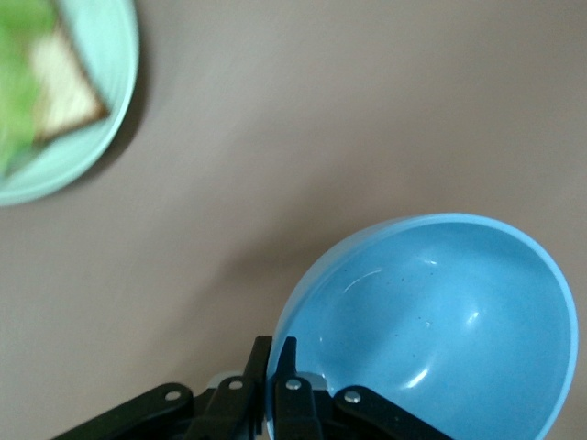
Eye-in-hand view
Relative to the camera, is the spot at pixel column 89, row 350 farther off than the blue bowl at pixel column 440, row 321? Yep.
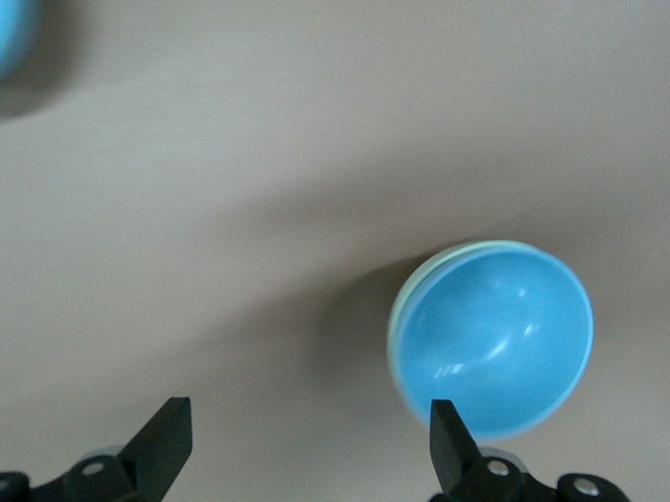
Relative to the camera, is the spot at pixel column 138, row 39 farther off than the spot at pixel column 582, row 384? Nope.
